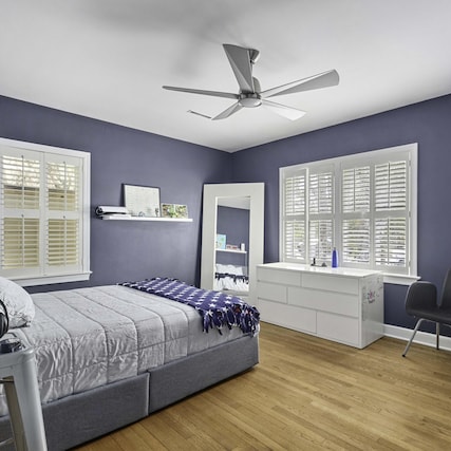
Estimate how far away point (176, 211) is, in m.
4.898
